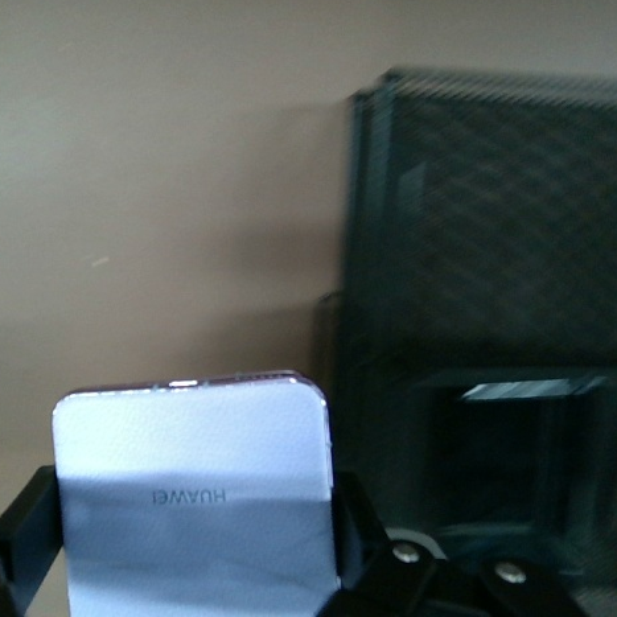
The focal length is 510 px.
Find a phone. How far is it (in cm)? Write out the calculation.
Position in the image: (194, 481)
Edges: (62, 513), (331, 490)
Size in the image = sqrt((331 - 62)^2 + (513 - 490)^2) = 270 px
Real size: about 7.3 cm
Distance = focal length * real size / size in the image = 510 * 7.3 / 270 = 13.8 cm
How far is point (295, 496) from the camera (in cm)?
13.4
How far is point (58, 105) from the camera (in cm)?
32.6
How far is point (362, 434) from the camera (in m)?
0.376
